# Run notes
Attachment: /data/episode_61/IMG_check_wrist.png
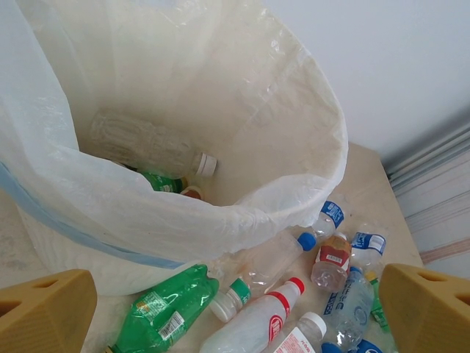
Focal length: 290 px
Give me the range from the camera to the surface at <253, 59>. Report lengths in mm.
Around 313 millimeters.
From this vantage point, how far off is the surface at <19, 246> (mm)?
Its depth is about 336 millimeters.
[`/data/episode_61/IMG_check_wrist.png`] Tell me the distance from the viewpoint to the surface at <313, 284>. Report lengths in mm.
Approximately 515 millimeters.
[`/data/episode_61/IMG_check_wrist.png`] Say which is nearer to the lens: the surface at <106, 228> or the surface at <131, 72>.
Closer: the surface at <106, 228>
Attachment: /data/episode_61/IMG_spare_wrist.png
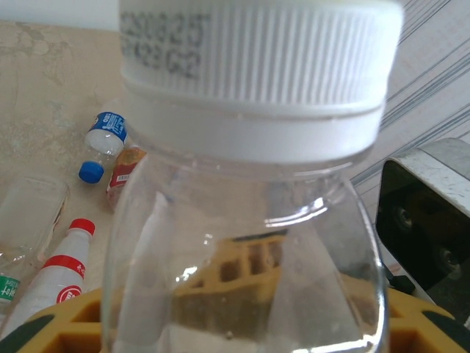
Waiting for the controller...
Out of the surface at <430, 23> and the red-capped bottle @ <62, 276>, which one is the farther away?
It's the surface at <430, 23>.
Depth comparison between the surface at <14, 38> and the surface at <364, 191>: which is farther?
The surface at <364, 191> sits farther back.
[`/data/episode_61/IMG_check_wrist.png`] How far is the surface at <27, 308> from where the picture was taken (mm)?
It's about 68 millimeters away.
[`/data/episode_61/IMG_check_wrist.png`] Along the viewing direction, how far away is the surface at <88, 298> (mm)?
Depth: 92 millimeters.
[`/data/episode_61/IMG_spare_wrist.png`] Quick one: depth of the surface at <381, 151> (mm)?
Approximately 623 millimeters.
